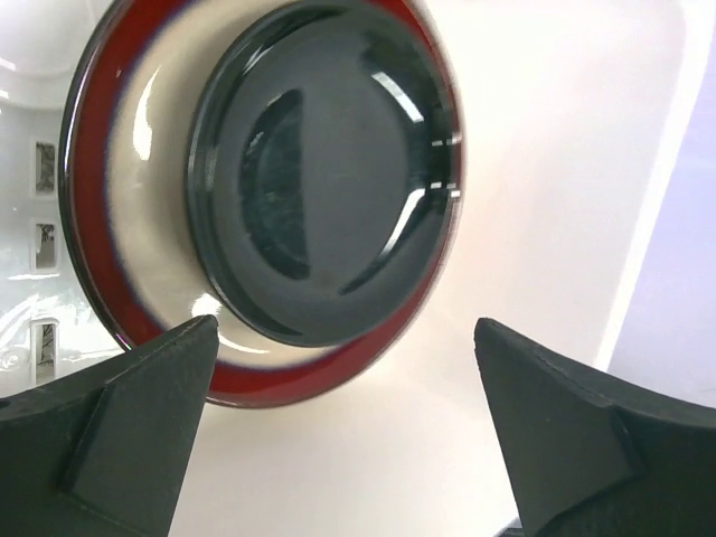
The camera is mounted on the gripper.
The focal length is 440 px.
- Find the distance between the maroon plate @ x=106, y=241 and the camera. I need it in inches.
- ~5.8 inches
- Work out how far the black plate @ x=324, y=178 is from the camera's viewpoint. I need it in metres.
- ~0.191 metres
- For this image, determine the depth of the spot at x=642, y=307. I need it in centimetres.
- ~65.6 centimetres
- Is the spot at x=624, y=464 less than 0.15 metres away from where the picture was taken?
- yes
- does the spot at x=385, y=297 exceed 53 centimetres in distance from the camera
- no
